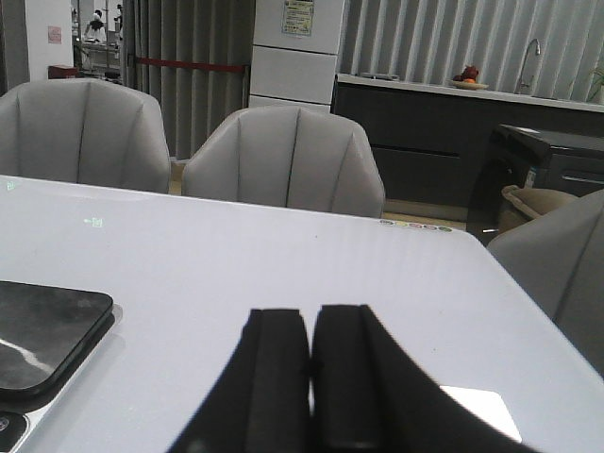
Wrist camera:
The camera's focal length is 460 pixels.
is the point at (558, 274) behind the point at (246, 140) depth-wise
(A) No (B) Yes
(A) No
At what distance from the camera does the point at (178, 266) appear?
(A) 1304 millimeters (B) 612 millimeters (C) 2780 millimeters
(B) 612 millimeters
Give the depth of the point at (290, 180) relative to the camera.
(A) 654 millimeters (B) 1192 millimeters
(B) 1192 millimeters
